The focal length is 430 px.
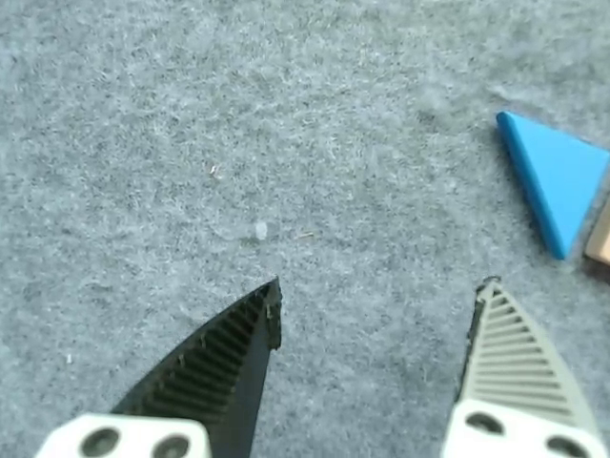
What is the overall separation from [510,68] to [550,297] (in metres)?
0.073

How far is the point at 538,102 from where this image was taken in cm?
13.4

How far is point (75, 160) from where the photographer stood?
148mm

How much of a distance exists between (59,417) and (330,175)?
0.126 meters

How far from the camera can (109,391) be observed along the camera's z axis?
0.149m

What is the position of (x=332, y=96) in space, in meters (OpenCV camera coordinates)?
(0.009, -0.043, 0.140)

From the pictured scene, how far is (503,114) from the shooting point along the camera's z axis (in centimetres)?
12.8

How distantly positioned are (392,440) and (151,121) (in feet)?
0.434

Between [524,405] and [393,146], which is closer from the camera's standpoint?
[524,405]

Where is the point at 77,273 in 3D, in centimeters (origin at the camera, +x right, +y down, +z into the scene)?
(-7.8, 1.5, 14.9)

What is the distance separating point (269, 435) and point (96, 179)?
0.342ft

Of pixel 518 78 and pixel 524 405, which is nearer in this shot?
pixel 524 405

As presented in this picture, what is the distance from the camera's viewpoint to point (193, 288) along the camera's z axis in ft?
0.477

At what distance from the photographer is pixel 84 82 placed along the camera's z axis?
14.7cm

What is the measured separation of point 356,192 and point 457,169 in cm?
3.2

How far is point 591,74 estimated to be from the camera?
133 millimetres

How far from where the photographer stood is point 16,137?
150mm

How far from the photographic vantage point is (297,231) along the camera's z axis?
142 millimetres

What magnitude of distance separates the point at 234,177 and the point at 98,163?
1.87 inches

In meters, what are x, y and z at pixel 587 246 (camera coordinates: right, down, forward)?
(0.088, 0.005, 0.134)
